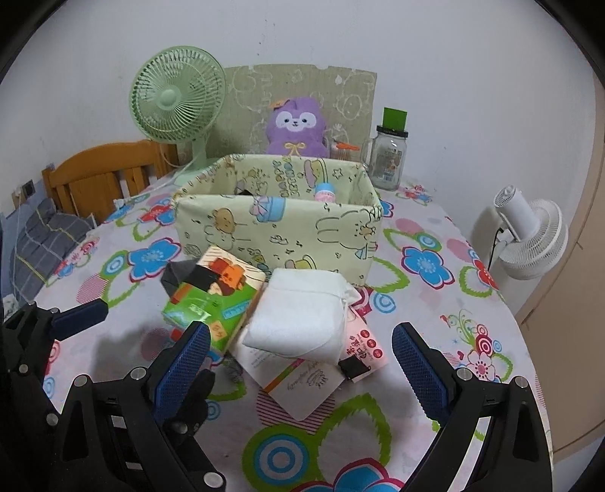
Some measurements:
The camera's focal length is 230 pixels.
What depth does the camera see point [138, 247] at? Round it. 0.29 m
closer one? point [318, 344] / point [334, 161] Point [318, 344]
Answer this for the image: point [335, 71] closer to the camera than point [278, 334]? Yes or no? No
